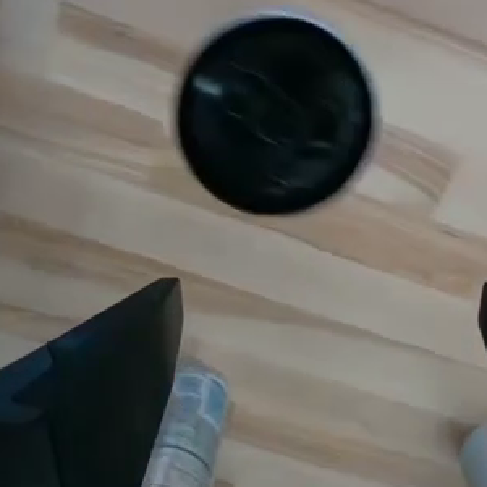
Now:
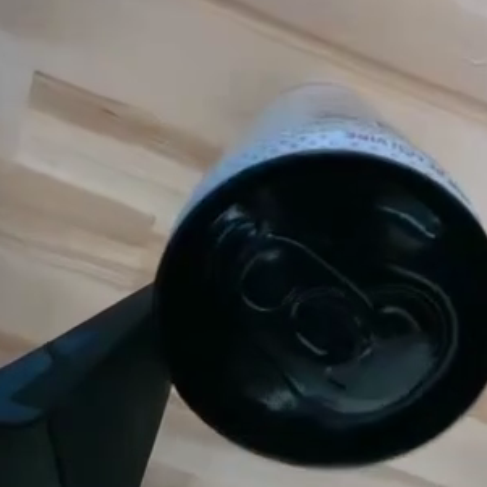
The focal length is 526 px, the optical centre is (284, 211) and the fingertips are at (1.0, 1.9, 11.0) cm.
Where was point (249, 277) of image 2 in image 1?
[230, 96]
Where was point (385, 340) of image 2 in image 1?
[314, 140]
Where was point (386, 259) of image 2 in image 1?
[316, 94]
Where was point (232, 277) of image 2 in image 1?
[218, 96]
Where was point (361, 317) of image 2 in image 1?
[300, 124]
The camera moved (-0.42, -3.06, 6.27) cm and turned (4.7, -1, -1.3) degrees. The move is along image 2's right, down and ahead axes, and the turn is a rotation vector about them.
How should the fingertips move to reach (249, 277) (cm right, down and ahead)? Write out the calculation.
Match in image 1: (230, 96)
Lens distortion: small
Without the rotation = (230, 96) rotated by (-4.7, 1, 1.3) degrees = (242, 140)
Parallax in y = 140 − 277 = -137 px
Pixels from centre = 140 − 211 = -71 px
Depth = (focal length × move down − pixels from centre × move ahead) ÷ parallax = (526 × (-3.06) − (-71) × 6.27) ÷ (-137) = (-1609.56 − (-445.17)) ÷ (-137) = -1164.39 ÷ (-137) = 8.5 cm
Right of the camera = (x − centre x) × depth ÷ focal length = (249 − 284) × 8.5 ÷ 526 = -0.6 cm
Down from the camera = (y − centre y) × depth ÷ focal length = (277 − 211) × 8.5 ÷ 526 = 1.1 cm
From the fingertips = (right, down, depth) − fingertips = (-0.6, 1.1, 8.5) − (1.0, 1.9, 11.0) = (-1.6, -0.8, -2.5) cm
Would the fingertips close on that exact spot? maybe
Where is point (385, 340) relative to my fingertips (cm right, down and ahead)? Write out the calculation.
Match in image 1: (314, 140)
Lens distortion: small
Without the rotation = (314, 140) rotated by (-4.7, 1, 1.3) degrees = (324, 184)
Parallax in y = 184 − 340 = -156 px
Pixels from centre = 184 − 211 = -27 px
Depth = (focal length × move down − pixels from centre × move ahead) ÷ parallax = (526 × (-3.06) − (-27) × 6.27) ÷ (-156) = (-1609.56 − (-169.29)) ÷ (-156) = -1440.27 ÷ (-156) = 9.2 cm
Right of the camera = (x − centre x) × depth ÷ focal length = (385 − 284) × 9.2 ÷ 526 = 1.8 cm
Down from the camera = (y − centre y) × depth ÷ focal length = (340 − 211) × 9.2 ÷ 526 = 2.3 cm
From the fingertips = (right, down, depth) − fingertips = (1.8, 2.3, 9.2) − (1.0, 1.9, 11.0) = (0.8, 0.4, -1.8) cm
Would the fingertips close on that exact spot? yes
